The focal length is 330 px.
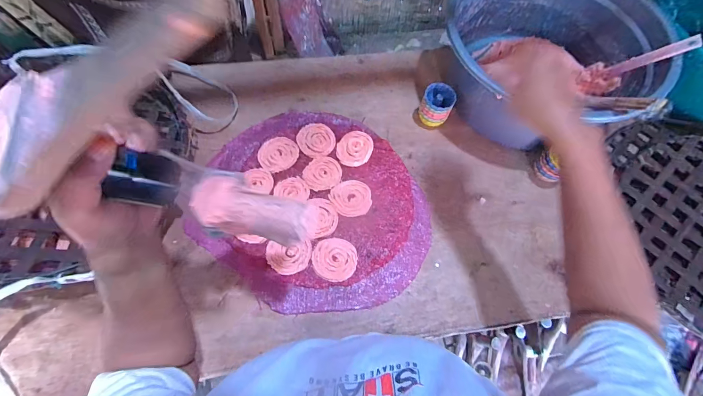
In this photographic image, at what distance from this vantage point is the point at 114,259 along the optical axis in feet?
0.850

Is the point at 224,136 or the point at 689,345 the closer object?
the point at 224,136

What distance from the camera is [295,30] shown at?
0.856 metres

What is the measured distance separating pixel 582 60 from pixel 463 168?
0.392 meters

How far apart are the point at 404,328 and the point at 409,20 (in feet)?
2.602

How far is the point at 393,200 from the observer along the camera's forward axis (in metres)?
0.634

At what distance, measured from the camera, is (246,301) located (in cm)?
55.5

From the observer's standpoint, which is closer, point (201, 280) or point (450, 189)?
point (201, 280)

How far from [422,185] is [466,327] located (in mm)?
269

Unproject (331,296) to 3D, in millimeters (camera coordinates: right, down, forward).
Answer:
(-34, 167, 562)

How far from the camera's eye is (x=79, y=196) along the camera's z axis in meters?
0.198

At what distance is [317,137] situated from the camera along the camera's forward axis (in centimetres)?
68.1

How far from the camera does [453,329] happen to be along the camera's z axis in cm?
55.0

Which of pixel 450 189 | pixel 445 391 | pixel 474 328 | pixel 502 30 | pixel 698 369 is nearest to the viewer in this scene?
pixel 445 391

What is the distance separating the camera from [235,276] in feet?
1.870

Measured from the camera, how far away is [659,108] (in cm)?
70.6

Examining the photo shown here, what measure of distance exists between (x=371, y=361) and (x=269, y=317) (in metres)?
0.258

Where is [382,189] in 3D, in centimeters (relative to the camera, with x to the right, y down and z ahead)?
(6.1, -1.7, 64.4)

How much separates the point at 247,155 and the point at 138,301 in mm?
400

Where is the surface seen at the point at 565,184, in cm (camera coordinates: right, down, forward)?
(24.7, -1.5, 38.3)

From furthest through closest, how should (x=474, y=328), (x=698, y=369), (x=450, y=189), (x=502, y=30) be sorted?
(x=698, y=369), (x=502, y=30), (x=450, y=189), (x=474, y=328)

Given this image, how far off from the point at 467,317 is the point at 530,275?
5.64 inches

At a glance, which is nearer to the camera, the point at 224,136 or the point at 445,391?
the point at 445,391
